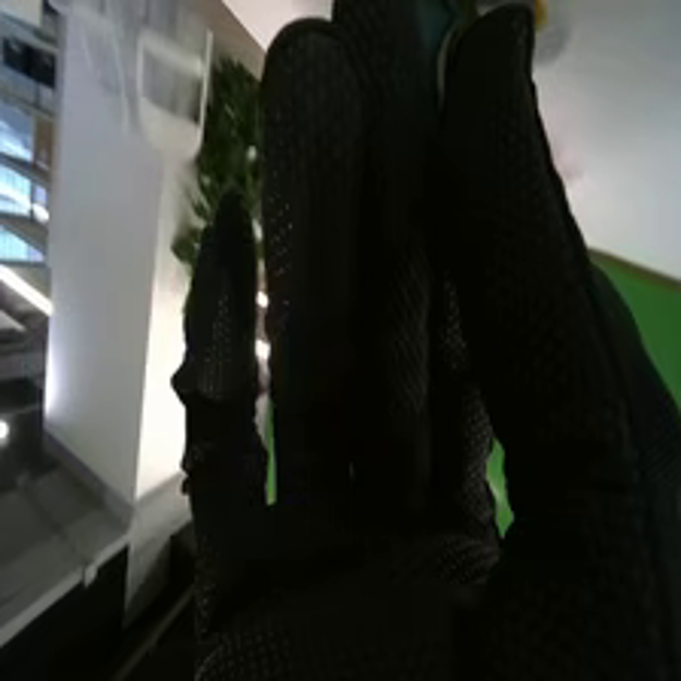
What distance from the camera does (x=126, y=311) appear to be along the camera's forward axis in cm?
262.8

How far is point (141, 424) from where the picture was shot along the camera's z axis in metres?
2.679

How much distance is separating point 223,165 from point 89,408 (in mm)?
1587

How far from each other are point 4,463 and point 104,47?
205.3 centimetres

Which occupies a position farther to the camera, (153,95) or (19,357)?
(19,357)

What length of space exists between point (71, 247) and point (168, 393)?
38.36 inches

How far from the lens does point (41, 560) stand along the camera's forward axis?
234.8 cm

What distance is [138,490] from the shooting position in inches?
108.19

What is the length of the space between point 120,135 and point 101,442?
1.385m

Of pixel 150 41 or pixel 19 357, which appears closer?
pixel 150 41

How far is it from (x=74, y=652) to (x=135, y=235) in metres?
1.728

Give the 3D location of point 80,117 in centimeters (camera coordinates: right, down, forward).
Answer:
(-200.2, -94.6, 258.7)

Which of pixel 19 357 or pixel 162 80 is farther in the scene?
pixel 19 357

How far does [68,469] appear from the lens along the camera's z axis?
2885mm

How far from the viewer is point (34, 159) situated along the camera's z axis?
347.9cm

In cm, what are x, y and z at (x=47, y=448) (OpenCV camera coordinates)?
(-253.3, 53.0, 290.5)

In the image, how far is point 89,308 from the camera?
8.862 ft

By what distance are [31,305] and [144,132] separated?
7.970 feet

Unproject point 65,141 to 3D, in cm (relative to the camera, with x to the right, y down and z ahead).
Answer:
(-215.8, -85.8, 263.7)

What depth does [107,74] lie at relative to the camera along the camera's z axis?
7.907ft

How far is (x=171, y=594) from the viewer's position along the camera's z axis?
10.012 ft
